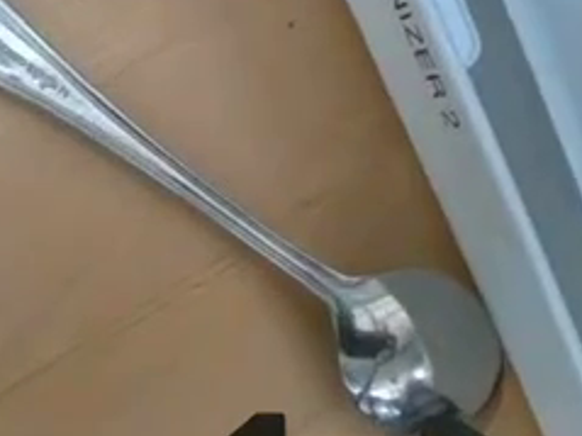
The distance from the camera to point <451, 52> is 16 cm.
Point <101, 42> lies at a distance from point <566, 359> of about 12 cm.
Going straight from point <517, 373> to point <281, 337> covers 6 cm.
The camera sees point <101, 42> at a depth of 17 cm.
